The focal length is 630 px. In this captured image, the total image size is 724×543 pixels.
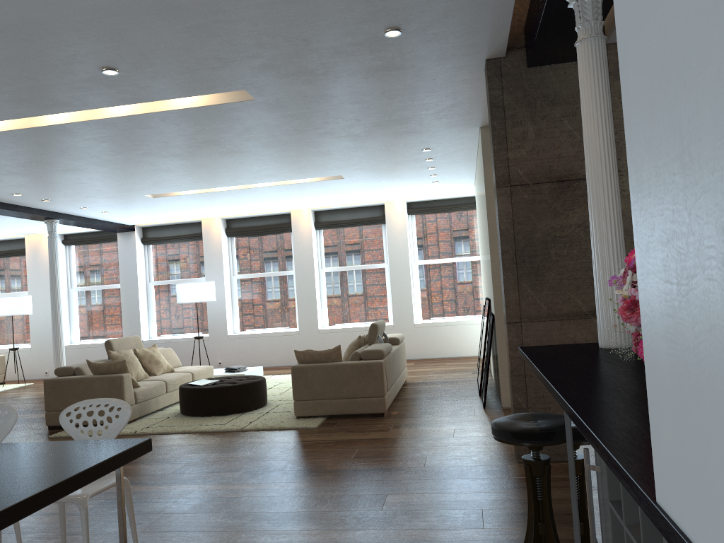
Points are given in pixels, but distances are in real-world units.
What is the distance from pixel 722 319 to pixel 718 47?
0.30 meters

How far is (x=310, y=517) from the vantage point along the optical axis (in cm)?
376

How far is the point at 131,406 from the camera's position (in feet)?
23.7

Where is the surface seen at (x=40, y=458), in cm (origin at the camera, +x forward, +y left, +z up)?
(260, 133, -78)

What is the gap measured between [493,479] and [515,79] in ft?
9.40

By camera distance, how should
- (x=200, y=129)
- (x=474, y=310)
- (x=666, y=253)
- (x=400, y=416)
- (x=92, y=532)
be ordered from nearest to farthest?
(x=666, y=253) < (x=92, y=532) < (x=200, y=129) < (x=400, y=416) < (x=474, y=310)

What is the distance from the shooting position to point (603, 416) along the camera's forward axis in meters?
1.72

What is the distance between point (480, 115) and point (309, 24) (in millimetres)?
2805

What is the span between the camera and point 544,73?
15.1ft

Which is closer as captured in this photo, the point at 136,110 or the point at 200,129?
the point at 136,110

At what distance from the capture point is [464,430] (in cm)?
572

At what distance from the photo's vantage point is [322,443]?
18.4 ft

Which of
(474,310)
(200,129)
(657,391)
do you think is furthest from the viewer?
(474,310)

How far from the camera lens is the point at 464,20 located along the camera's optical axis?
3.98 metres

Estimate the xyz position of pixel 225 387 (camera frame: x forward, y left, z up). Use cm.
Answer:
(725, 157, -134)

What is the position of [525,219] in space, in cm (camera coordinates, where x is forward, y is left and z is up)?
(461, -120, 38)

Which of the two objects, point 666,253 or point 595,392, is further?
point 595,392

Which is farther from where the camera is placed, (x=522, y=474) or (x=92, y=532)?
(x=522, y=474)

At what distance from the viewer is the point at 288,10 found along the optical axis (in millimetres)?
3667

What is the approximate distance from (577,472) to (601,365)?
0.68 meters

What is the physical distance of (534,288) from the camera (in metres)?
4.59

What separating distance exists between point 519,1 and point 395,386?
452cm

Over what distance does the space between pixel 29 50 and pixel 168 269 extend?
9318 mm
